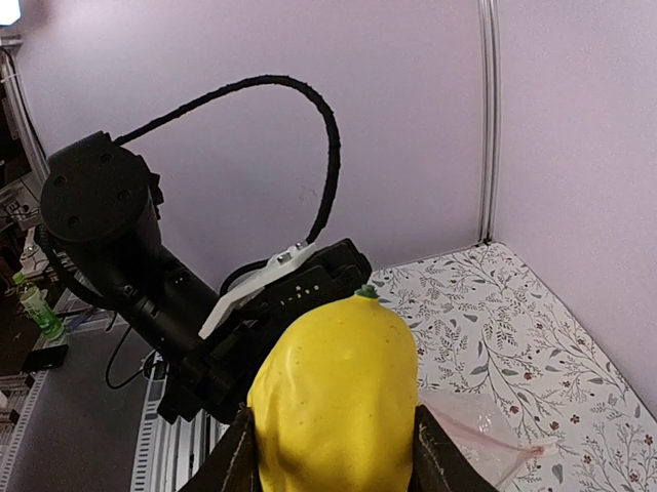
**Question:** Let me know the depth of the spot at pixel 274,312.
**Answer:** about 0.170 m

**Question:** Does the spot at pixel 573,341 or the spot at pixel 625,247 sit farther from the camera?
**Answer:** the spot at pixel 573,341

**Question:** How far away does the spot at pixel 305,476 sit from the point where this was shot?
**Answer:** about 0.071 m

**Question:** Compared to the spot at pixel 221,50, how much farther from the lens is the spot at pixel 416,78?
**Answer:** about 0.089 m

**Question:** How far away from the viewer does the spot at pixel 218,146 sit?
**Answer:** about 0.668 m

